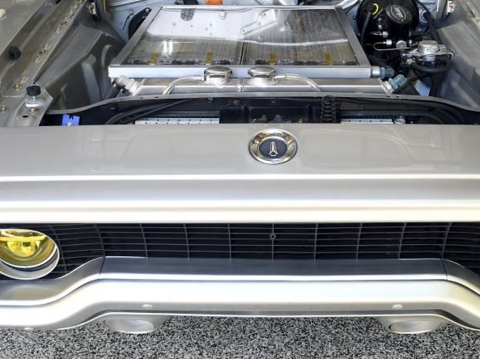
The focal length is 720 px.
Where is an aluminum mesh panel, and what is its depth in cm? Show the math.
Pixel: (240, 42)
Edge pixels: (124, 49), (354, 40)
Span in pixels = √((354 − 124)² + (49 − 40)²) = 230 px
True span ≈ 65.3 cm
Depth = focal length × true span / span in pixels = 720 × 65.3 / 230 = 204.4 cm
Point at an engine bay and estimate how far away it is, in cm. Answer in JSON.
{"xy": [265, 48], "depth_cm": 199.0}
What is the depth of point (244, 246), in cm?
146.3
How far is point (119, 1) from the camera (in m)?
2.353
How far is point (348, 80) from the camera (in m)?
1.846
